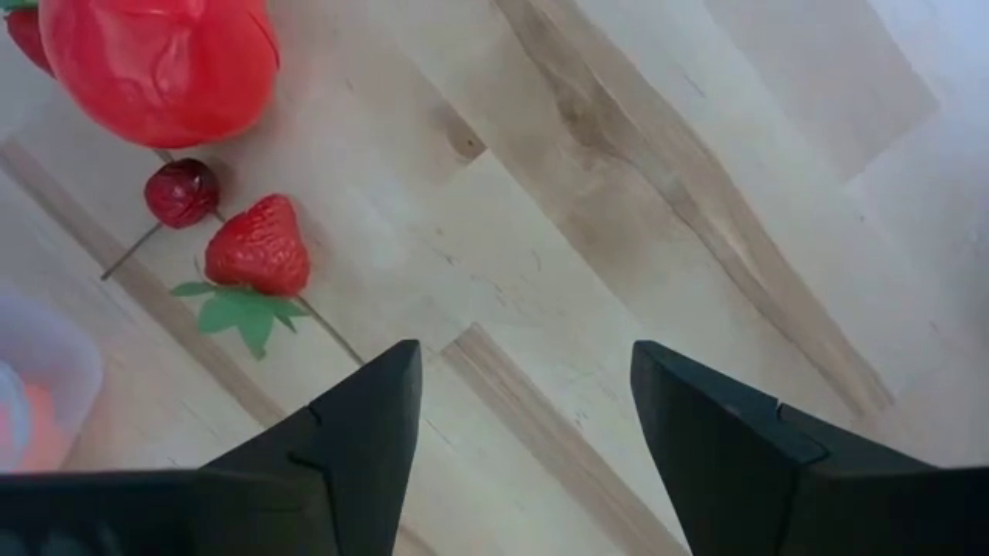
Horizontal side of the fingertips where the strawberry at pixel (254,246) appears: left
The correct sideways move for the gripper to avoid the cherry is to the right.
